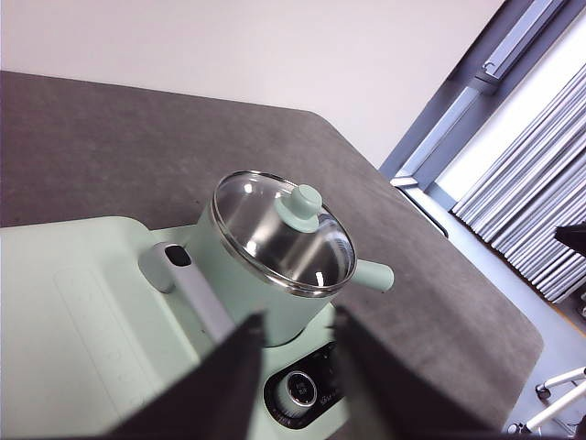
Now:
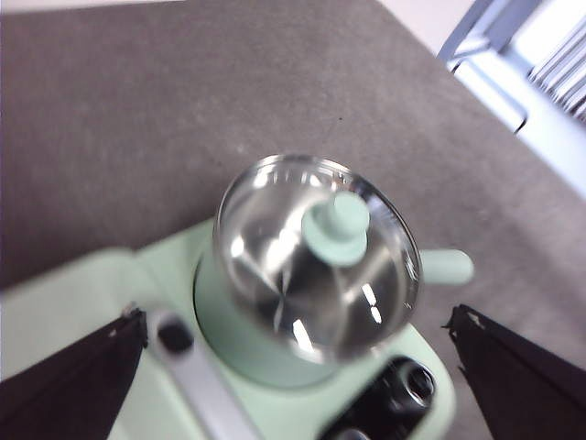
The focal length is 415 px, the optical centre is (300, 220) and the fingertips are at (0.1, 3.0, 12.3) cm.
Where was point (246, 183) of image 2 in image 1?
[233, 180]
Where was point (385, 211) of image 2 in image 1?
[331, 218]
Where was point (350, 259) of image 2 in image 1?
[307, 229]
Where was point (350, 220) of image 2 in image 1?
[310, 199]
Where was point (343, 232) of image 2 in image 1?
[305, 206]
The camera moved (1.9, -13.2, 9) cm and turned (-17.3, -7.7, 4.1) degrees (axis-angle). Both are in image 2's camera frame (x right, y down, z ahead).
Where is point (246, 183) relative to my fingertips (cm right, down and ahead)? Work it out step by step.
Match in image 1: (233, 180)
Lens distortion: small
Without the rotation = (233, 180) rotated by (17.3, 7.7, -4.1) degrees = (279, 50)
Disparity in y = 50 - 183 = -133 px
Pixels from centre = 50 - 220 = -170 px
Depth = (focal length * move down - pixels from centre * move ahead) / disparity = (415 * (-13.2) - (-170) * 9) / (-133) = (-5478 - (-1530)) / (-133) = -3948 / (-133) = 29.7 cm
Right of the camera = (x - centre x) * depth / focal length = (246 - 300) * 29.7 / 415 = -3.9 cm
Down from the camera = (y - centre y) * depth / focal length = (183 - 220) * 29.7 / 415 = -2.6 cm
From the fingertips = (right, down, depth) - fingertips = (-3.9, -2.6, 29.7) - (0.1, 3.0, 12.3) = (-4.0, -5.6, 17.4) cm
If I closed now, would that point be between the fingertips? no
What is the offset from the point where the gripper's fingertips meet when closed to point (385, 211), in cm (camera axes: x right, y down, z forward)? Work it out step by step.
Match in image 1: (331, 218)
Lens distortion: small
Without the rotation = (331, 218) rotated by (17.3, 7.7, -4.1) degrees = (386, 83)
Disparity in y = 83 - 211 = -128 px
Pixels from centre = 83 - 220 = -137 px
Depth = (focal length * move down - pixels from centre * move ahead) / disparity = (415 * (-13.2) - (-137) * 9) / (-128) = (-5478 - (-1233)) / (-128) = -4245 / (-128) = 33.2 cm
Right of the camera = (x - centre x) * depth / focal length = (385 - 300) * 33.2 / 415 = 6.8 cm
Down from the camera = (y - centre y) * depth / focal length = (211 - 220) * 33.2 / 415 = -0.7 cm
From the fingertips = (right, down, depth) - fingertips = (6.8, -0.7, 33.2) - (0.1, 3.0, 12.3) = (6.7, -3.7, 20.9) cm
If I closed now, would that point be between the fingertips? no
